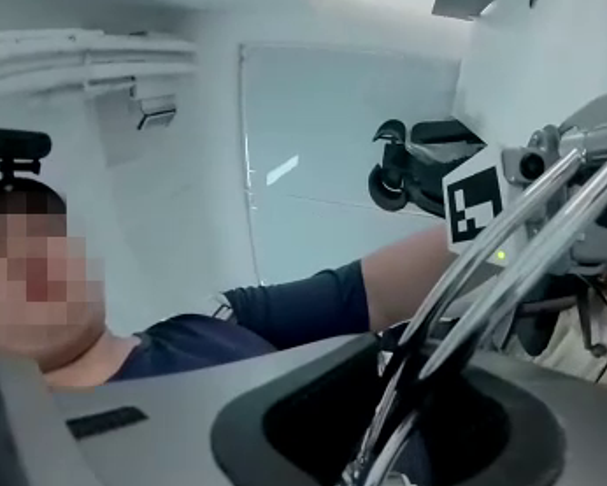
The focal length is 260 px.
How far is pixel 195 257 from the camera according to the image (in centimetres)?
319.6

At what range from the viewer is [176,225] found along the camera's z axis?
3.009 meters

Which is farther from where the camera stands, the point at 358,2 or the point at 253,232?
the point at 253,232

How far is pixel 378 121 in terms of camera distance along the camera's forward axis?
1.727 m

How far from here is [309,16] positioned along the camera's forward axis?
149.7cm

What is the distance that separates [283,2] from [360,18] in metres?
0.546

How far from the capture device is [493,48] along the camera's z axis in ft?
2.242

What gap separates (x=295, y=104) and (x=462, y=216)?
2.007 m

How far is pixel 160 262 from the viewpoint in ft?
10.719

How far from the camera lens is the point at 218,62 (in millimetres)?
1920

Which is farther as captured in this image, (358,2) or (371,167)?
(371,167)

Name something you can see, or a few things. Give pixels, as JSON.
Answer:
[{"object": "rods", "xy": [506, 285]}]

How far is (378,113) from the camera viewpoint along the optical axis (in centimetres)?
169.5

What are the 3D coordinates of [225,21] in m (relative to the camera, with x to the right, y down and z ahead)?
(-0.728, -1.624, 1.719)

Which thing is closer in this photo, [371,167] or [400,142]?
[400,142]

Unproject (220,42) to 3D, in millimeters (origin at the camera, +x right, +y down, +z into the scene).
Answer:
(-762, -1502, 1828)

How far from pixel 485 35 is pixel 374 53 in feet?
2.758

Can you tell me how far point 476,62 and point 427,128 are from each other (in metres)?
0.450
